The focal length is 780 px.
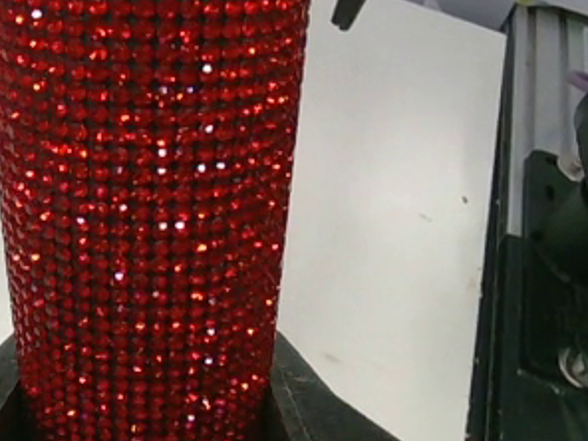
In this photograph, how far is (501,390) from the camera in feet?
1.579

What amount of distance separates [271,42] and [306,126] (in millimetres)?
504

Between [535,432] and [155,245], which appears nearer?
[155,245]

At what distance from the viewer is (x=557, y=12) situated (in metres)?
0.767

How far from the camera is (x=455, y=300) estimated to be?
0.519m

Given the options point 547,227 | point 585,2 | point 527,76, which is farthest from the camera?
point 585,2

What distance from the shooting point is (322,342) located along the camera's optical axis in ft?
1.540

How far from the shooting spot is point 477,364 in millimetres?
495

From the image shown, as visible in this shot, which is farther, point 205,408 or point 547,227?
point 547,227

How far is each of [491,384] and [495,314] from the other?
5.2cm

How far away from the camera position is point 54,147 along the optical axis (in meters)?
0.084

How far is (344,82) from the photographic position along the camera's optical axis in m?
0.631

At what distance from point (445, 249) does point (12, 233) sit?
471 mm

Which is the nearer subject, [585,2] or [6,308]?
[6,308]

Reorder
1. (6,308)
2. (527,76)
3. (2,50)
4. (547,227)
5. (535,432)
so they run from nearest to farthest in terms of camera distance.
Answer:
1. (2,50)
2. (6,308)
3. (535,432)
4. (547,227)
5. (527,76)

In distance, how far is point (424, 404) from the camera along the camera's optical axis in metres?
0.462

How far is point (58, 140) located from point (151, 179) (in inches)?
0.44

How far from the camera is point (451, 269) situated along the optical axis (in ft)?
1.758

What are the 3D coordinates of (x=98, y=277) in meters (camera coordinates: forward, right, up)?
(0.090, -0.023, -0.007)

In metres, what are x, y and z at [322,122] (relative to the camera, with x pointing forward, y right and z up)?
(0.593, 0.020, 0.073)

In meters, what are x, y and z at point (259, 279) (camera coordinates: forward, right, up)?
(0.101, -0.005, -0.008)

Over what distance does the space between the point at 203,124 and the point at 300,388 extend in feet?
0.146

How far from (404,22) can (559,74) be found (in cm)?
14.0
